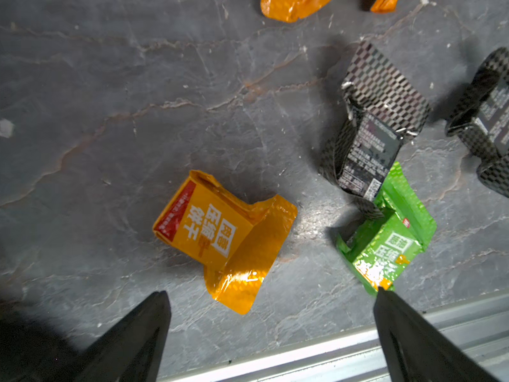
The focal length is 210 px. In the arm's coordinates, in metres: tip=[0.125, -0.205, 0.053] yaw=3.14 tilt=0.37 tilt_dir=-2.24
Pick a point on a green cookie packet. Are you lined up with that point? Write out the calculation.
Green cookie packet: pixel (387, 242)
Spot straight below the gripper: (255, 264)
Gap right in the image ≈ 0.082 m
Gap up in the image ≈ 0.009 m
Image right, in the arm's axes = (cos(yaw), sin(yaw)) = (cos(3.14), sin(3.14)) = (-1.000, 0.002)
Image up, in the arm's axes = (-sin(yaw), cos(yaw)) = (-0.002, -1.000)
Move = gap right × image right + gap up × image up = 0.082 × (-1.000, 0.002) + 0.009 × (-0.002, -1.000) = (-0.082, -0.009) m
New position = tip + move = (0.125, -0.205) + (-0.082, -0.009) = (0.043, -0.214) m
Distance to move = √((-0.082)² + (-0.009)²) = 0.082 m
Lined up (within 0.02 m)? 0.082 ≥ 0.02, so no
